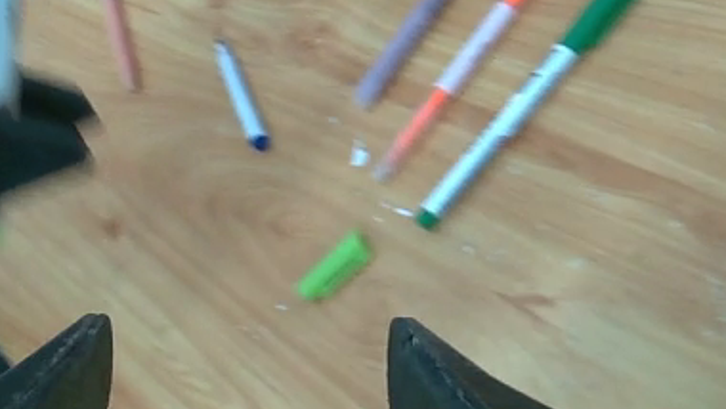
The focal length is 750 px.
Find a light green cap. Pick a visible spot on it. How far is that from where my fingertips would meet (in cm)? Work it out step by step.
Where the fingertips would meet: at (222, 332), depth ≈ 14.9 cm
Light green cap: at (350, 257), depth ≈ 35.7 cm
Forward = object depth − fingertip depth = 35.7 − 14.9 = 20.8 cm
Right of the fingertips ≈ 5.2 cm
Down from the fingertips ≈ -0.8 cm
Total distance = √(forward² + right² + down²) = √(20.8² + 5.2² + (-0.8)²) = 21.5 cm
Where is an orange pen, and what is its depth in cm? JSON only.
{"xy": [495, 23], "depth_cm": 34.7}
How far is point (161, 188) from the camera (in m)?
0.46
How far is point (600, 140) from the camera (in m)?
0.31
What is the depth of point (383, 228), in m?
0.36
